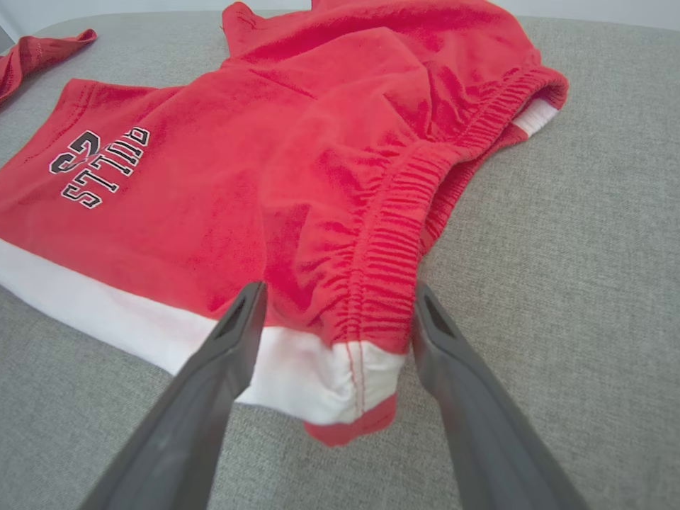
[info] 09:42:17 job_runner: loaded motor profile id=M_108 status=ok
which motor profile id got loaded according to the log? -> the loaded motor profile id was M_108.
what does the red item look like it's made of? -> it looks like it's made of soft fabric.
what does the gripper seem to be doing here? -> it seems to be handling a piece of clothing, maybe to fold or straighten it.
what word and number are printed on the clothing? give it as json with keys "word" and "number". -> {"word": "bulls", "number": "23"}
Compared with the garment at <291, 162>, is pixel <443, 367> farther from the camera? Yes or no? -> No
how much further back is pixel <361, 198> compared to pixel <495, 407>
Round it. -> 0.06 meters
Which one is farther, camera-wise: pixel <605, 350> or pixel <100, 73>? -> Pixel <100, 73>
